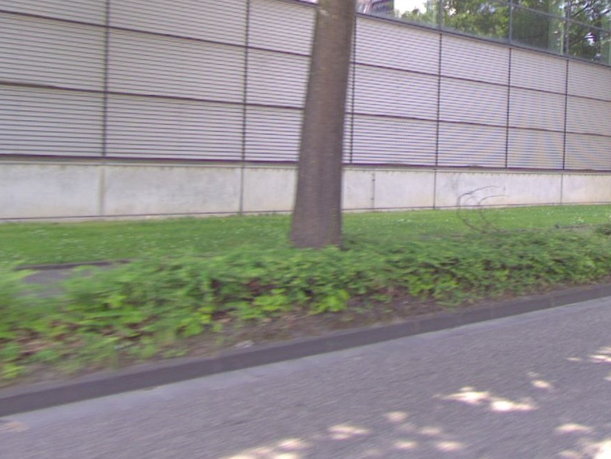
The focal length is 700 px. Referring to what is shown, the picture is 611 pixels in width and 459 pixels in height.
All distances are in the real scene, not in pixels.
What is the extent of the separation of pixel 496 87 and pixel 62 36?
11.1m

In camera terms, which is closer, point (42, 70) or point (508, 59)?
point (42, 70)

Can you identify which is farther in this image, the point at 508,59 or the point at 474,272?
the point at 508,59

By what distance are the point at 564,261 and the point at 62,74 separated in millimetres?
8586

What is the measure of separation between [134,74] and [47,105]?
156 cm

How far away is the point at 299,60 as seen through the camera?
14518mm

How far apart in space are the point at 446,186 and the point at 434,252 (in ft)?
35.2

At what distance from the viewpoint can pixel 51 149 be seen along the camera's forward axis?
1207 cm

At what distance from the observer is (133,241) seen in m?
9.94

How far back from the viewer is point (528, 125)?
62.7 feet

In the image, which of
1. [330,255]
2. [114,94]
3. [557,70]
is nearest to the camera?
[330,255]

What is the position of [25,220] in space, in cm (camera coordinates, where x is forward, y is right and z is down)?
(1200, -452, -16)

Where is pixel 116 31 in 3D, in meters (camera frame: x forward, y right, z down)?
(12.42, -3.28, -3.35)

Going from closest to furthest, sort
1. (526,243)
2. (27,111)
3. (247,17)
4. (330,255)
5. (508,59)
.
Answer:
(330,255) → (526,243) → (27,111) → (247,17) → (508,59)

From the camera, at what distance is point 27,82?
1173 cm

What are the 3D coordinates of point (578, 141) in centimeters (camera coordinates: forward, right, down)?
(2052, 836, -256)

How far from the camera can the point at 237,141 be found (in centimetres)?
1398

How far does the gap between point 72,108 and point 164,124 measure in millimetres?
1641

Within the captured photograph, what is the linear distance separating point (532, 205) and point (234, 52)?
944 cm

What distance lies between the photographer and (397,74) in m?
16.1

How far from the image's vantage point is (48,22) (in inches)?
464

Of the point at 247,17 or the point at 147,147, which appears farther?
the point at 247,17

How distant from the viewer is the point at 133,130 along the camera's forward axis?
12760mm
